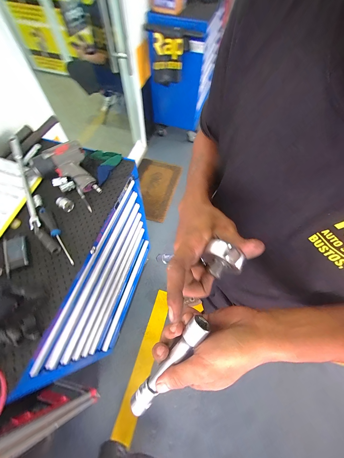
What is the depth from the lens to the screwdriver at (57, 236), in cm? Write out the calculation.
Opposite edges: (38, 209), (74, 262)
Physical size across the view ≈ 17.4 cm
Size in pixels = √((74 − 38)² + (262 − 209)²) = 64 px
Focal length ≈ 190 px
Depth = focal length × physical size ÷ size in pixels = 190 × 17.4 ÷ 64 = 51.7 cm
